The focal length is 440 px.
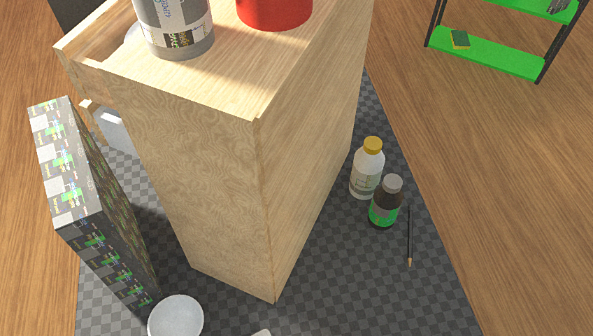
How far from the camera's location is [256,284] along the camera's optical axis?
65.7 centimetres

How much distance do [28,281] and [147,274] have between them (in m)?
1.078

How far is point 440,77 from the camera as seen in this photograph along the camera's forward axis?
79.49 inches

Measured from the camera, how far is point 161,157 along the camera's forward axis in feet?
1.529

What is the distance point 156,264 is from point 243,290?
154 millimetres

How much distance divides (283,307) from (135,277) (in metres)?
0.229

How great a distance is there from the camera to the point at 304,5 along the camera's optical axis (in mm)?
406

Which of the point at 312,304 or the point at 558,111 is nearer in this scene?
the point at 312,304

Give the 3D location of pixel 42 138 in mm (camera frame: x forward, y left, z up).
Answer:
(541, 311, 36)

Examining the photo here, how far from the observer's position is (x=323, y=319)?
0.685 meters

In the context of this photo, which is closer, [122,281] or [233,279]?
[122,281]

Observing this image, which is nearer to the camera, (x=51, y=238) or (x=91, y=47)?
(x=91, y=47)

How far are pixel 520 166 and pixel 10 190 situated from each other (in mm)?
1949

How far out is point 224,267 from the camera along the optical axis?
0.657m

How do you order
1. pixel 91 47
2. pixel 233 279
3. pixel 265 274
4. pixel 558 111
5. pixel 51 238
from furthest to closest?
pixel 558 111, pixel 51 238, pixel 233 279, pixel 265 274, pixel 91 47

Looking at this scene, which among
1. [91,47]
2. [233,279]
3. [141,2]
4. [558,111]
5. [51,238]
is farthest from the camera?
[558,111]

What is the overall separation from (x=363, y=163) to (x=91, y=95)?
0.428 m

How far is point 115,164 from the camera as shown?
0.855 metres

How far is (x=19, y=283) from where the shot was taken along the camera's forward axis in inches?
56.77

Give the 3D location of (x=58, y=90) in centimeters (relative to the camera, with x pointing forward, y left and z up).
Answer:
(195.8, 105.5, 34.2)

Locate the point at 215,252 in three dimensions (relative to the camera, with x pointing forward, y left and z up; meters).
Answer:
(0.625, 0.115, -0.119)

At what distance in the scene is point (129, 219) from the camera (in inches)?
26.81

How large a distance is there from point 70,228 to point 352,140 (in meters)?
0.560
